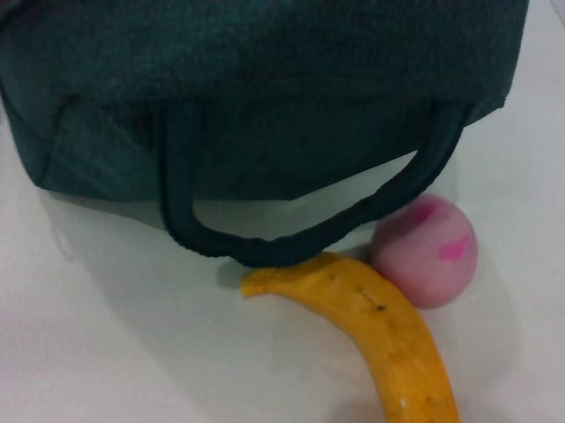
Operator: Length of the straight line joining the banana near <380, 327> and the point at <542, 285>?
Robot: ~142 millimeters
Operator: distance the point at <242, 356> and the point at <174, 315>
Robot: ~42 millimeters
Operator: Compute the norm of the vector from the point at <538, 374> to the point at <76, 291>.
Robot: ~267 millimeters
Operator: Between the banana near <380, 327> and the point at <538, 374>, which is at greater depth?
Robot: the point at <538, 374>
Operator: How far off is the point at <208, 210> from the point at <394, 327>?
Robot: ~127 millimeters
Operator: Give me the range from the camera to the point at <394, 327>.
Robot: ~277 millimeters
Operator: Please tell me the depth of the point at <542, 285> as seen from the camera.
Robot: ~354 millimeters
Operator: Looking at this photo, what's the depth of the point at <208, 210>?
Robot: ~321 millimeters
